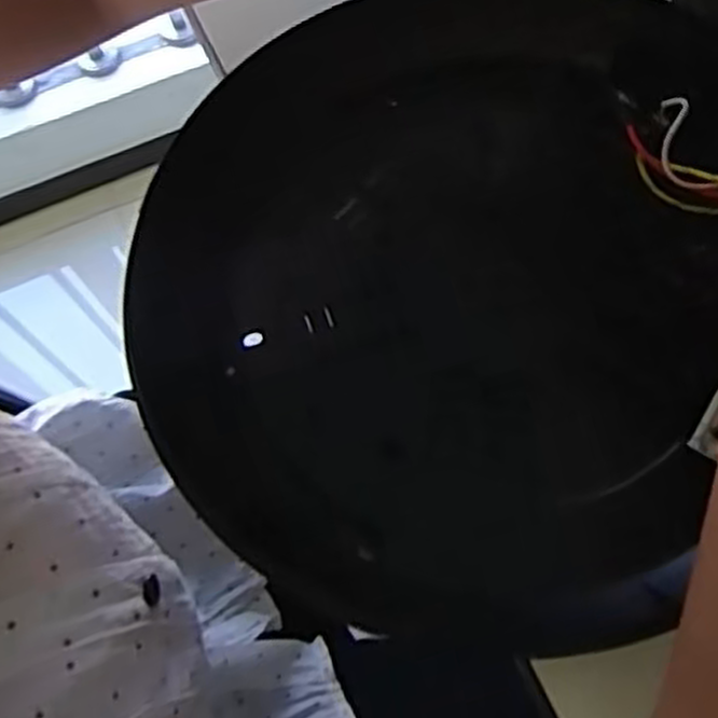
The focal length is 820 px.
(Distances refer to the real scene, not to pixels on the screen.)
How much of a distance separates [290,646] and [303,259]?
274mm

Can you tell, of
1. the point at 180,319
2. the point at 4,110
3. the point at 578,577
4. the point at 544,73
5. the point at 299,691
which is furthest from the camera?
the point at 4,110

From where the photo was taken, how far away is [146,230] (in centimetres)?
29.1

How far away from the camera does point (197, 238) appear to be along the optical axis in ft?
1.002

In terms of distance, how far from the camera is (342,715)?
47.0cm

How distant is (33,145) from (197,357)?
1033 millimetres

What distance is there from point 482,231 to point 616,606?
149mm

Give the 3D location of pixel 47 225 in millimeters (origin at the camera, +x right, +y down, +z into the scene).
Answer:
(-475, -210, 1331)

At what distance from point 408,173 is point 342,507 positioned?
136 millimetres

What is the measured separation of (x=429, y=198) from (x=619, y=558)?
6.14 inches

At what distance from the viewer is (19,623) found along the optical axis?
27.4 centimetres

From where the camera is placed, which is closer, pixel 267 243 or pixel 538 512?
pixel 538 512

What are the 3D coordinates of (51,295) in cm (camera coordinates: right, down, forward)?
(-51.5, -11.2, 146.9)

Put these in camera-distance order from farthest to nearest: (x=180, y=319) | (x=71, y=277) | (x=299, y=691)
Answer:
(x=71, y=277), (x=299, y=691), (x=180, y=319)

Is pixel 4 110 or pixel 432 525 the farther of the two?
pixel 4 110

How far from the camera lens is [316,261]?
319 millimetres

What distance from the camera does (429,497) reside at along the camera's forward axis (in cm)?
28.4

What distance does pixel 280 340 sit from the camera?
1.011 feet

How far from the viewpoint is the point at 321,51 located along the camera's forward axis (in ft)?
1.070

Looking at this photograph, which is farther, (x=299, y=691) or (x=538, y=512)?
(x=299, y=691)

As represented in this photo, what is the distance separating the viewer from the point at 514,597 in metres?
0.267

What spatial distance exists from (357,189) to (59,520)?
0.527ft

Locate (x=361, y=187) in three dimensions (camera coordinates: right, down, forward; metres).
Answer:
(0.002, -0.070, 0.331)
